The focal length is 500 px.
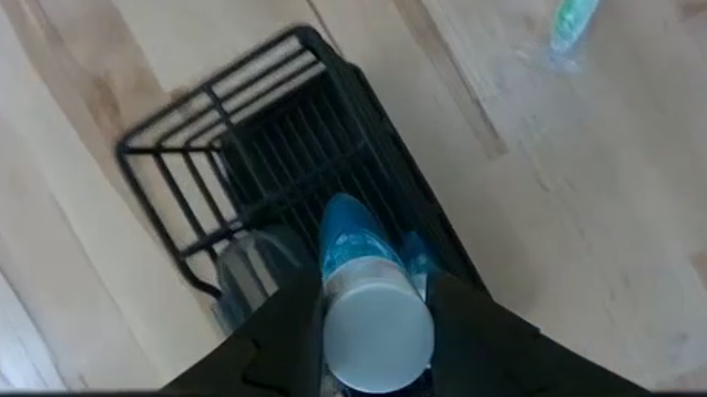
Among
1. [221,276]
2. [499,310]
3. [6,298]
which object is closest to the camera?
[499,310]

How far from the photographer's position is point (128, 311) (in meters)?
0.274

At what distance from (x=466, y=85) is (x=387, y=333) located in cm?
16.5

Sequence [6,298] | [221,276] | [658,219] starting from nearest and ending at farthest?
[221,276] < [658,219] < [6,298]

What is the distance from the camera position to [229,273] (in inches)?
6.44

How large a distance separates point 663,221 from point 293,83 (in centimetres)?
18.3

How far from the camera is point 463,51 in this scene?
23.2 centimetres

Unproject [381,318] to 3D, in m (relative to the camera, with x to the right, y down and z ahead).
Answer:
(0.005, 0.023, 0.095)

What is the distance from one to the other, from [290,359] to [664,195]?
220 mm

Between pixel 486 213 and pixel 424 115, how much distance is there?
0.182ft

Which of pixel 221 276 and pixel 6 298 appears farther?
pixel 6 298

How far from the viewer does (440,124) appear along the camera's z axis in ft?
0.779

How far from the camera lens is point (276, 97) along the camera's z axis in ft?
0.749

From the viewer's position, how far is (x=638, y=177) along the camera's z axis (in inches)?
8.98

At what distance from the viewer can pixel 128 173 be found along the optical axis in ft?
0.504

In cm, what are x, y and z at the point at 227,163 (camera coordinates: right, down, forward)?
(-6.3, -1.7, 24.4)

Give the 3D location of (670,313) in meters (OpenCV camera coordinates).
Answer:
(0.145, 0.053, 0.233)

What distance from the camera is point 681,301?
9.11 inches

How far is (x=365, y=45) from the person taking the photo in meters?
0.238

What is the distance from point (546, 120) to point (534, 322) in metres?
0.096

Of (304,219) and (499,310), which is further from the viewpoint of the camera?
(304,219)

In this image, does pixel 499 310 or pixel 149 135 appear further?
pixel 149 135
